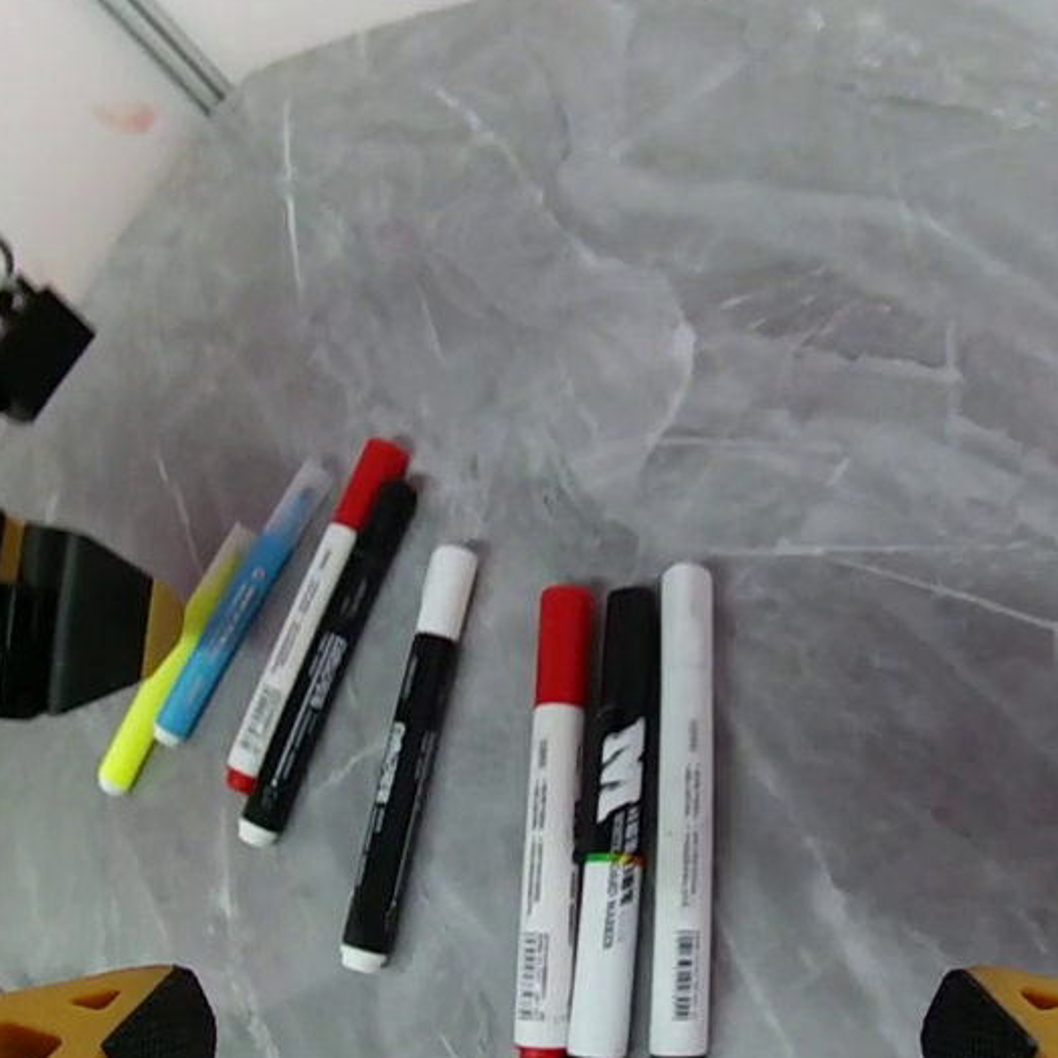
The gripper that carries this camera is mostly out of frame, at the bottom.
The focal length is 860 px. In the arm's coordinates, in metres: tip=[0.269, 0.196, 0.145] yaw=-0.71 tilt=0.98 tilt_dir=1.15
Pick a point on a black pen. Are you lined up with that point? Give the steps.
Black pen: at (615, 834)
Where the gripper would land if lowered straight down: (784, 995)
Offset right in the image ≈ -0.042 m
Offset up in the image ≈ 0.049 m
Image right, in the arm's axes = (cos(yaw), sin(yaw)) = (cos(-0.71), sin(-0.71)) = (0.758, -0.652)
Image up, in the arm's axes = (-sin(yaw), cos(yaw)) = (0.652, 0.758)
Move = offset right × image right + offset up × image up = -0.042 × (0.758, -0.652) + 0.049 × (0.652, 0.758) = (0.000, 0.065) m
New position = tip + move = (0.269, 0.196) + (0.000, 0.065) = (0.269, 0.261) m
Distance to move = √(0.000² + 0.065²) = 0.065 m
Lined up (within 0.02 m)? 0.065 ≥ 0.02, so no
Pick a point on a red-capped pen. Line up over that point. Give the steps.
Red-capped pen: at (555, 834)
Where the gripper would land if lowered straight down: (784, 995)
Offset right in the image ≈ -0.060 m
Offset up in the image ≈ 0.050 m
Image right, in the arm's axes = (cos(yaw), sin(yaw)) = (cos(-0.71), sin(-0.71)) = (0.758, -0.652)
Image up, in the arm's axes = (-sin(yaw), cos(yaw)) = (0.652, 0.758)
Move = offset right × image right + offset up × image up = -0.060 × (0.758, -0.652) + 0.050 × (0.652, 0.758) = (-0.013, 0.077) m
New position = tip + move = (0.269, 0.196) + (-0.013, 0.077) = (0.256, 0.273) m
Distance to move = √((-0.013)² + 0.077²) = 0.078 m
Lined up already (within 0.02 m)? 0.078 ≥ 0.02, so no
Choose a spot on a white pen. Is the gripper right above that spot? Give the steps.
White pen: at (682, 798)
Where the gripper would land if lowered straight down: (784, 995)
Offset right in the image ≈ -0.022 m
Offset up in the image ≈ 0.056 m
Image right, in the arm's axes = (cos(yaw), sin(yaw)) = (cos(-0.71), sin(-0.71)) = (0.758, -0.652)
Image up, in the arm's axes = (-sin(yaw), cos(yaw)) = (0.652, 0.758)
Move = offset right × image right + offset up × image up = -0.022 × (0.758, -0.652) + 0.056 × (0.652, 0.758) = (0.020, 0.057) m
New position = tip + move = (0.269, 0.196) + (0.020, 0.057) = (0.289, 0.253) m
Distance to move = √(0.020² + 0.057²) = 0.060 m
Lined up (within 0.02 m)? 0.060 ≥ 0.02, so no
